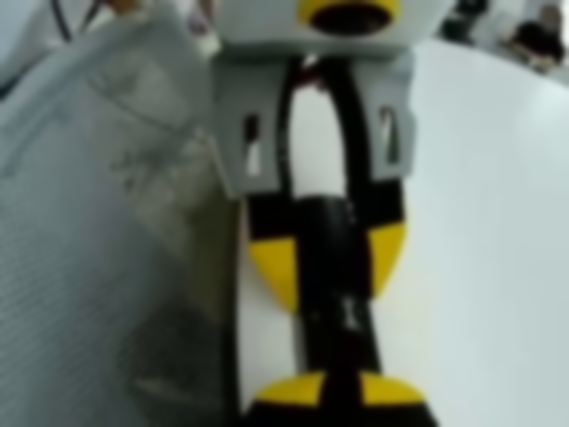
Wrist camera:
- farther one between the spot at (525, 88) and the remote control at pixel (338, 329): spot at (525, 88)
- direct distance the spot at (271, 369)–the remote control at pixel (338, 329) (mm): 42
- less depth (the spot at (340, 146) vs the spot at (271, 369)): spot at (271, 369)
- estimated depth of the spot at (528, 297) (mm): 139
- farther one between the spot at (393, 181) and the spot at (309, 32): spot at (393, 181)
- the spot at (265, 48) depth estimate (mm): 95
